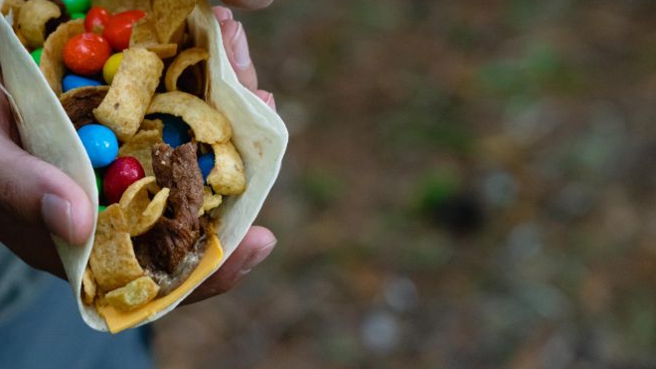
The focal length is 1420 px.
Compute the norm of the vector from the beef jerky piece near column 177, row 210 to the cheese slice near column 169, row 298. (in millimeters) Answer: about 29 mm
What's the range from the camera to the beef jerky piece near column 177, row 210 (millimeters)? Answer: about 455 mm
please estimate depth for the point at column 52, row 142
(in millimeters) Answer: about 457 mm
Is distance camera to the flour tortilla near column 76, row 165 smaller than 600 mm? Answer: yes
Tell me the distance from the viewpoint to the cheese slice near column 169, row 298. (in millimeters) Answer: about 443 mm
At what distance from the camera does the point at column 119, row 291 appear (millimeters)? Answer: about 441 mm
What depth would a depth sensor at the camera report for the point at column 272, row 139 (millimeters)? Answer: about 466 mm
